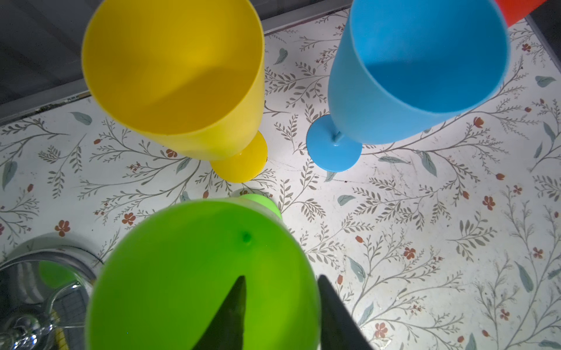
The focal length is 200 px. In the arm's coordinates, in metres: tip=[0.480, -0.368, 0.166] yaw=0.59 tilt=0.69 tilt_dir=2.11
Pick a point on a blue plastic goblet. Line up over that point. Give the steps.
Blue plastic goblet: pixel (421, 60)
Spot straight below the gripper: (273, 249)
Offset right in the image ≈ 0.103 m
Offset up in the image ≈ 0.134 m
Image right, in the arm's axes = (cos(yaw), sin(yaw)) = (cos(0.59), sin(0.59)) = (0.831, 0.556)
Image up, in the arm's axes = (-sin(yaw), cos(yaw)) = (-0.556, 0.831)
Move = offset right × image right + offset up × image up = 0.103 × (0.831, 0.556) + 0.134 × (-0.556, 0.831) = (0.011, 0.169) m
Goal = tip + move = (0.480, -0.368) + (0.011, 0.169) = (0.491, -0.199) m
Length of the move = √(0.011² + 0.169²) = 0.169 m
Lined up before the move (within 0.02 m)? 0.169 ≥ 0.02, so no
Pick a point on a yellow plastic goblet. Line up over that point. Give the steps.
Yellow plastic goblet: pixel (180, 39)
Spot straight below the gripper: (273, 249)
Offset right in the image ≈ -0.062 m
Offset up in the image ≈ 0.137 m
Image right, in the arm's axes = (cos(yaw), sin(yaw)) = (cos(0.59), sin(0.59)) = (0.831, 0.556)
Image up, in the arm's axes = (-sin(yaw), cos(yaw)) = (-0.556, 0.831)
Move = offset right × image right + offset up × image up = -0.062 × (0.831, 0.556) + 0.137 × (-0.556, 0.831) = (-0.128, 0.079) m
Goal = tip + move = (0.480, -0.368) + (-0.128, 0.079) = (0.352, -0.289) m
Length of the move = √((-0.128)² + 0.079²) = 0.150 m
Lined up before the move (within 0.02 m)? 0.150 ≥ 0.02, so no
